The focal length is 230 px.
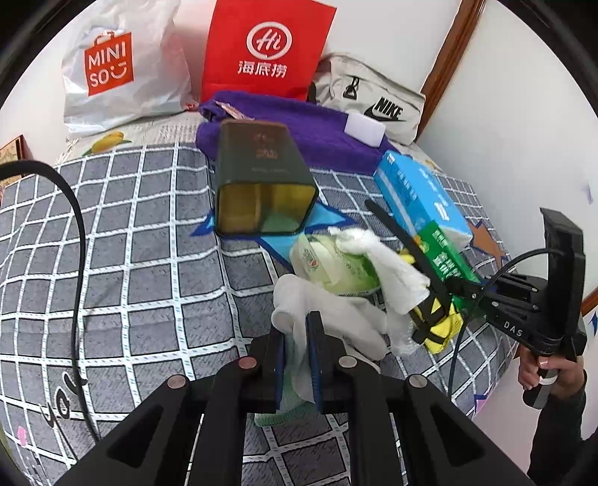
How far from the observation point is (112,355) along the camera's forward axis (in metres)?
0.110

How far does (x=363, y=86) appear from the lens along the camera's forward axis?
40.4 centimetres

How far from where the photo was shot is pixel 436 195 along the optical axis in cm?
24.8

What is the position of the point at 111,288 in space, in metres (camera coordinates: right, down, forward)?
(-0.145, 0.022, 0.137)

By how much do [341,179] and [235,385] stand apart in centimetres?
29.6

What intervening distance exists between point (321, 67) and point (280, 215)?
48.0 centimetres

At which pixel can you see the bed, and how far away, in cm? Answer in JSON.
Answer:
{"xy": [131, 243], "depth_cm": 16.4}

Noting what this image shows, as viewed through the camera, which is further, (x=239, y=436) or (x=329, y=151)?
(x=329, y=151)

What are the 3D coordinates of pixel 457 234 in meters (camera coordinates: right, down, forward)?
(0.195, -0.030, 0.225)

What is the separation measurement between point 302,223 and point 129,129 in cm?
34.5

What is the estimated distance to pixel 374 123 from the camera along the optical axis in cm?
37.1

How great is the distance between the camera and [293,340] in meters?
0.100

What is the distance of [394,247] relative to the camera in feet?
0.832

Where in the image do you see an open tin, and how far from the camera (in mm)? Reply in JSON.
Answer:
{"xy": [262, 180], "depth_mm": 159}

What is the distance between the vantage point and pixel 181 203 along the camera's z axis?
0.660 feet

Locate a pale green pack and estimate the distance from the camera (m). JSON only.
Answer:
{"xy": [333, 262], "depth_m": 0.167}

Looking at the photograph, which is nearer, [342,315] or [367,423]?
[367,423]

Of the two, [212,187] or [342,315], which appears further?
[212,187]

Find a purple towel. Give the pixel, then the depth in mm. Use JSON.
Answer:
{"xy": [299, 127], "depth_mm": 378}

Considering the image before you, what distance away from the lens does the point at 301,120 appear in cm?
40.4

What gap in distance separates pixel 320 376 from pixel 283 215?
0.487 ft
